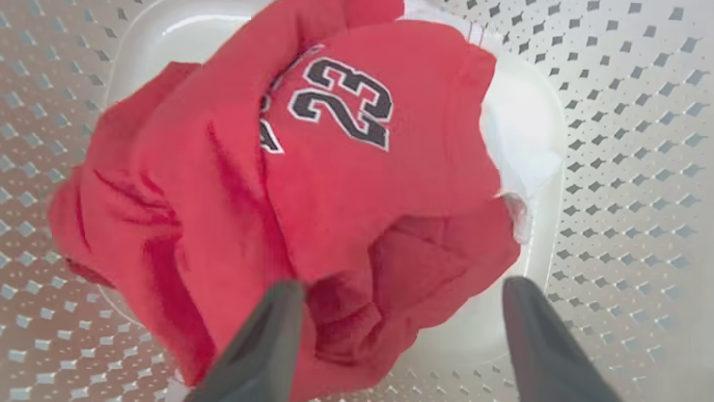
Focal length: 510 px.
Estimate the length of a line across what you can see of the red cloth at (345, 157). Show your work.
True span ≈ 16.6 cm
Edges: (148, 327), (473, 47)
Apparent span = √((473 − 148)² + (327 − 47)²) = 429 px
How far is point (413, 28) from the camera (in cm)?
20.6
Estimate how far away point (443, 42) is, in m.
0.209
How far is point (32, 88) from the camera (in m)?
0.198
